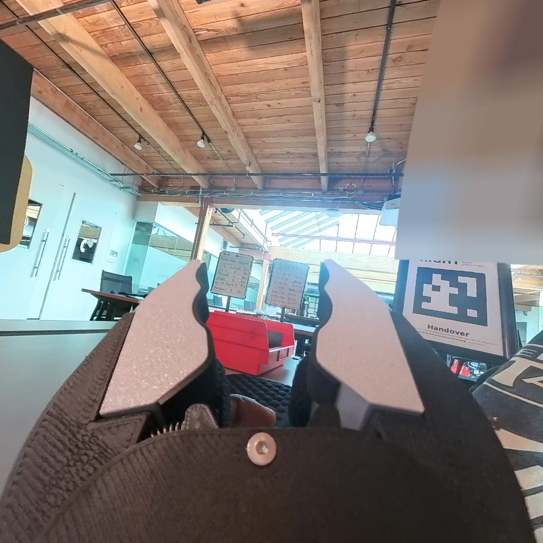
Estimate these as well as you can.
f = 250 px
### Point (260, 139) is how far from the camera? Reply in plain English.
Seen from the camera, point (260, 139) lies at a depth of 392.3 centimeters.

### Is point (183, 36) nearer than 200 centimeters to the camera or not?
no

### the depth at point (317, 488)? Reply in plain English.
From the viewpoint of this photo, point (317, 488) is 4.3 centimeters away.

